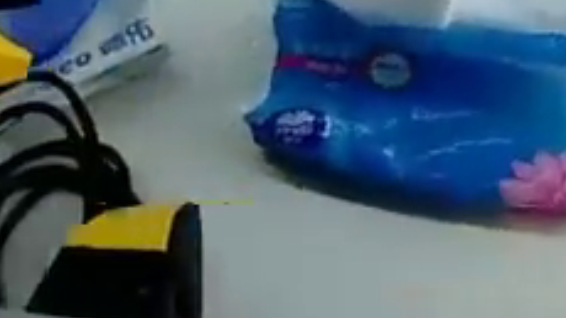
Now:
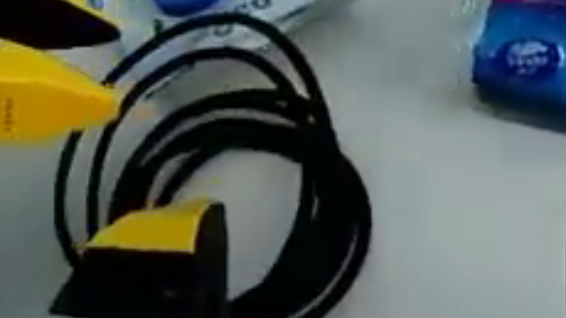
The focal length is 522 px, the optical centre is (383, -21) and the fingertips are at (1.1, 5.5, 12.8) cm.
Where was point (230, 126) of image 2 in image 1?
[54, 171]
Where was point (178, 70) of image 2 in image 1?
[10, 119]
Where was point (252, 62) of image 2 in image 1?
[59, 120]
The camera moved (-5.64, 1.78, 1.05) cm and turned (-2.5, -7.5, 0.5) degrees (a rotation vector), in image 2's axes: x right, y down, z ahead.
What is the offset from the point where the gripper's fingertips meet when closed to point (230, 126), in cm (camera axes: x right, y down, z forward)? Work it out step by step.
In image 1: (54, 171)
Lens distortion: too large to triangulate
Estimated depth ≈ 18.9 cm
Right of the camera ≈ -5.9 cm
Down from the camera ≈ 5.7 cm
Offset = (right, down, depth) - fingertips = (-5.9, 5.7, 18.9) - (1.1, 5.5, 12.8) = (-7.0, 0.2, 6.1) cm
Is that point where the fingertips would close? no
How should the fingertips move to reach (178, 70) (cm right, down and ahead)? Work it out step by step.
In image 1: (10, 119)
Lens distortion: too large to triangulate
Estimated depth ≈ 21.3 cm
Right of the camera ≈ -9.0 cm
Down from the camera ≈ 4.0 cm
Offset = (right, down, depth) - fingertips = (-9.0, 4.0, 21.3) - (1.1, 5.5, 12.8) = (-10.1, -1.5, 8.5) cm
Is that point where the fingertips would close? no
